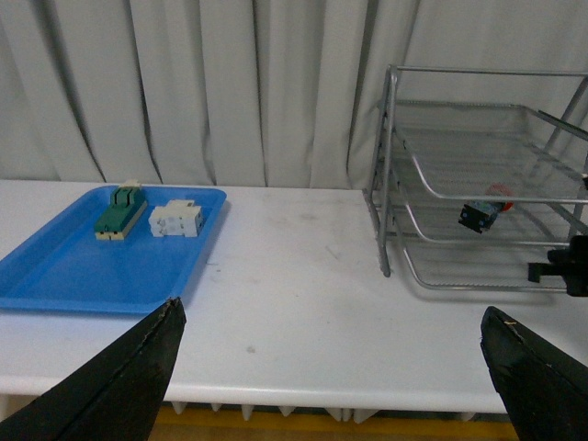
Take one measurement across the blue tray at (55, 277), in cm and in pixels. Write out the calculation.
Actual size ≈ 27.0 cm
Edges: (18, 246), (202, 252)
Apparent size = √((202 − 18)² + (252 − 246)²) = 184 px
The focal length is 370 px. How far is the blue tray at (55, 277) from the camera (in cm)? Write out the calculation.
Distance = focal length × actual size / apparent size = 370 × 27.0 / 184 = 54.3 cm
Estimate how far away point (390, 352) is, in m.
0.412
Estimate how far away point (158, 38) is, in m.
0.600
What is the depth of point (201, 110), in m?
0.669
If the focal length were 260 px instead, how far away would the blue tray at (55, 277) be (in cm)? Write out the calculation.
Distance = focal length × actual size / apparent size = 260 × 27.0 / 184 = 38.2 cm
